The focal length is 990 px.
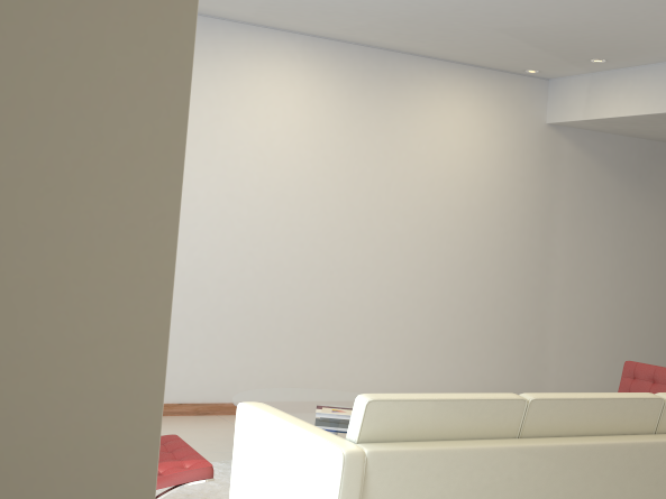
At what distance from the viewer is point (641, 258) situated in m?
10.3

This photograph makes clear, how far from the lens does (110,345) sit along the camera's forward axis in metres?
1.65

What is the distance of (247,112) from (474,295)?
280 cm

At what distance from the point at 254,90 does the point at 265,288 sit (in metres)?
1.64

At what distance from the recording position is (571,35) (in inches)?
298

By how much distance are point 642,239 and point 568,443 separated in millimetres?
6530

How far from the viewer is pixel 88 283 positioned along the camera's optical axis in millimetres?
1629

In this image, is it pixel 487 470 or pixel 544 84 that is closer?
pixel 487 470

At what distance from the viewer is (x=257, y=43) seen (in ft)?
26.5

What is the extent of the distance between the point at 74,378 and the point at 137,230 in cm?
26

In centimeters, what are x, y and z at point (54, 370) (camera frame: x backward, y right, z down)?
(-161, -45, 20)

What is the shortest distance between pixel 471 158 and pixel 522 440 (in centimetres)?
531

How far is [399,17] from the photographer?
740cm

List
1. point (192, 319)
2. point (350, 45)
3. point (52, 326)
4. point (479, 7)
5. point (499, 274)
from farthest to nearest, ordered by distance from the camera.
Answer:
point (499, 274)
point (350, 45)
point (192, 319)
point (479, 7)
point (52, 326)

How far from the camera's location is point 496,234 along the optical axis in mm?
9358

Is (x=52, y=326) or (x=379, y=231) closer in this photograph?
(x=52, y=326)

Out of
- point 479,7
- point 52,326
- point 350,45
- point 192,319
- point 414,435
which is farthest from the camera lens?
point 350,45

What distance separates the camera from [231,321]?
8.09 metres

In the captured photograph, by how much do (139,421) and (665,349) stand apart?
9613 millimetres

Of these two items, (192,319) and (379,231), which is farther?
(379,231)

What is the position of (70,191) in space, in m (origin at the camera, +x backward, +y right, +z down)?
(-1.61, -0.43, -0.10)

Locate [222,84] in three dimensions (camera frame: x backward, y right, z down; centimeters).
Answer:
(-794, -89, -133)

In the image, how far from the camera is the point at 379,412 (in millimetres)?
3799
